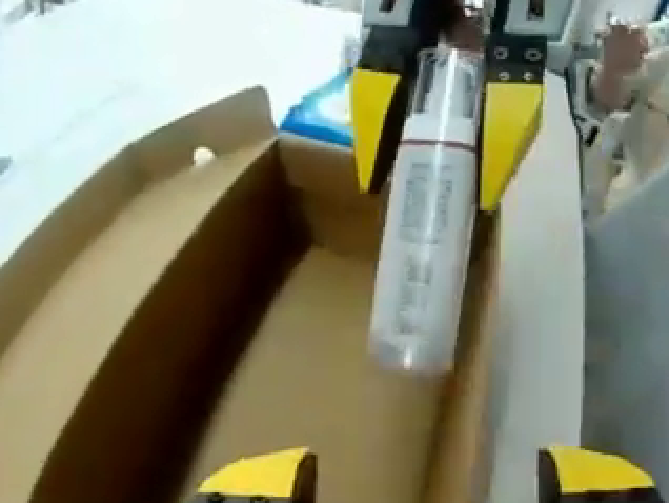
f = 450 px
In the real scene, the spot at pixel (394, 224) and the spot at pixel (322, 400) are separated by fifteen centimetres, point to point.
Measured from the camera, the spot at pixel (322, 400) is twenty-five centimetres away.
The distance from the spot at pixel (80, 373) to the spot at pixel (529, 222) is thirty-eight centimetres.
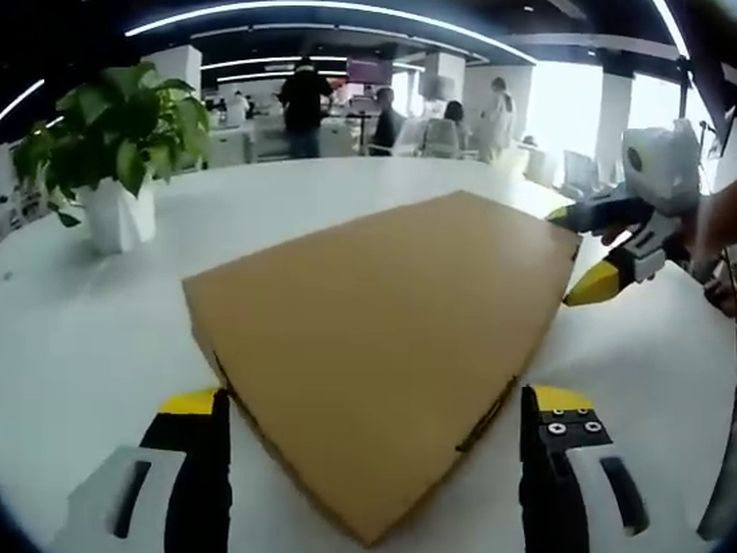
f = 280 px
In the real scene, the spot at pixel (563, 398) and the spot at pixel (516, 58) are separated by six hundred forty-nine centimetres, point to point.
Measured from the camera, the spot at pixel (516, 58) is three hundred eighty-three centimetres away.
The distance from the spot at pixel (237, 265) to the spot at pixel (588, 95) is five hundred sixty-three centimetres.
